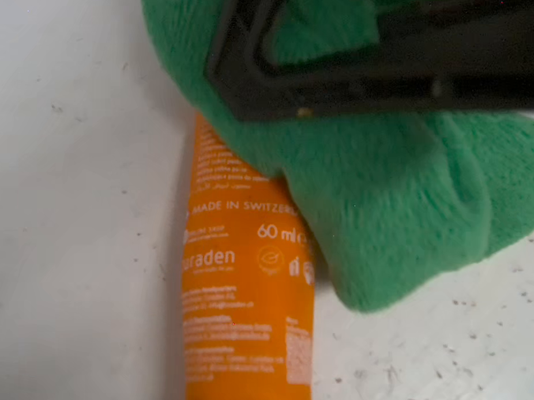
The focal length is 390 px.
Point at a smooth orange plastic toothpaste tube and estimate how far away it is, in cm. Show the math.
Position in the image: (245, 244)
Edges: (184, 342), (311, 342)
Size in the image = 311 − 184 = 127 px
True size ≈ 3.1 cm
Depth = focal length × true size ÷ size in the image = 390 × 3.1 ÷ 127 = 9.5 cm
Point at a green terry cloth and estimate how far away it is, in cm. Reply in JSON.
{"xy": [418, 191], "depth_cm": 8.3}
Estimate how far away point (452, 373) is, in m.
0.11
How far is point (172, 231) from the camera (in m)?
0.11
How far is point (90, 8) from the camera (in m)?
0.13
